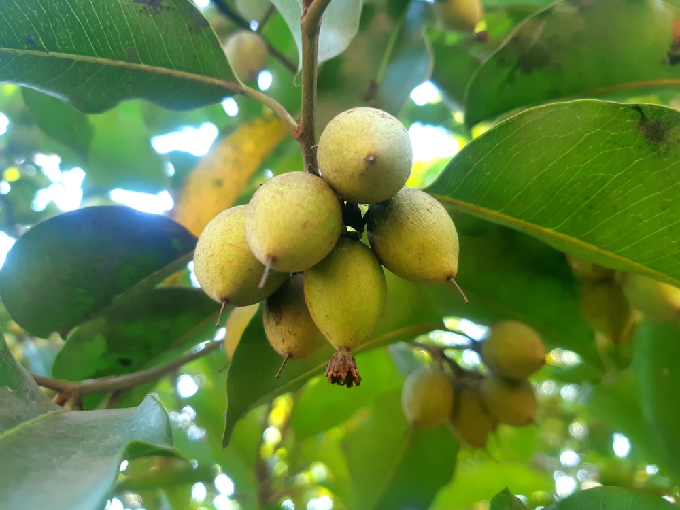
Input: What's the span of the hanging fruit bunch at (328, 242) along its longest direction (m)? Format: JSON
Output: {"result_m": 0.056}
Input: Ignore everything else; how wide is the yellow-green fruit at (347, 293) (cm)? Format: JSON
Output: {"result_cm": 2.4}
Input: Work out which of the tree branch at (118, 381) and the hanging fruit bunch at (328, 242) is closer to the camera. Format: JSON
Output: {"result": "hanging fruit bunch"}
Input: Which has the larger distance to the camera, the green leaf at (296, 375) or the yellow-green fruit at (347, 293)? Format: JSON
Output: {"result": "green leaf"}
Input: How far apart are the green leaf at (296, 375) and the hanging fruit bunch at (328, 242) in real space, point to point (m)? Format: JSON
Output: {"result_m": 0.070}
